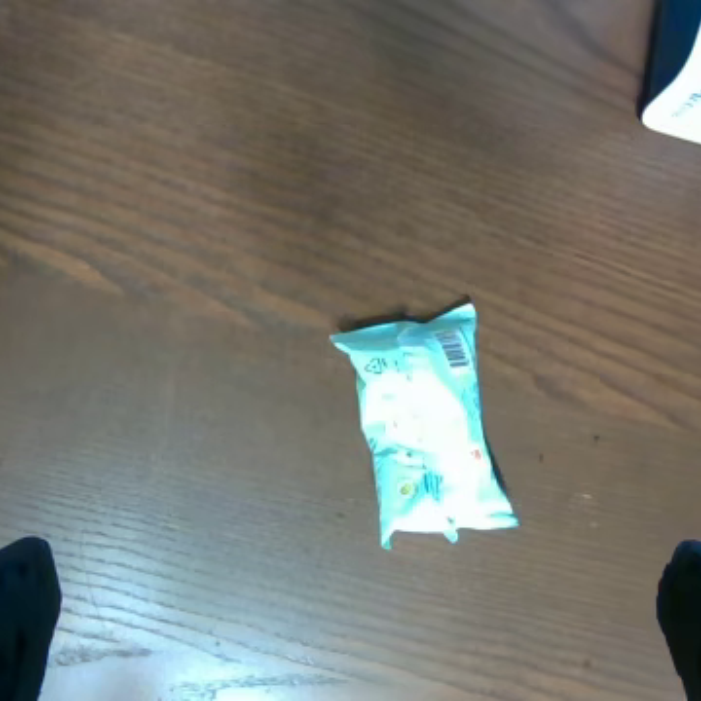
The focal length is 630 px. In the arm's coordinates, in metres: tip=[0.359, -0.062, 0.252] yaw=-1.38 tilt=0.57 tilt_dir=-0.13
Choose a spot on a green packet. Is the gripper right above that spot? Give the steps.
Green packet: at (439, 489)
Going straight down, the gripper lands at: (259, 450)
Gap right in the picture: about 0.092 m
Gap up in the picture: about -0.019 m
Picture right, in the arm's axes = (cos(yaw), sin(yaw)) = (cos(-1.38), sin(-1.38)) = (0.190, -0.982)
Picture up, in the arm's axes = (-sin(yaw), cos(yaw)) = (0.982, 0.190)
Move = gap right * picture right + gap up * picture up = 0.092 * (0.190, -0.982) + (-0.019) * (0.982, 0.190) = (-0.001, -0.094) m
New position = tip + move = (0.359, -0.062) + (-0.001, -0.094) = (0.358, -0.156) m
Distance to move = sqrt((-0.001)^2 + (-0.094)^2) = 0.094 m
Lined up (within 0.02 m)? 0.094 >= 0.02, so no
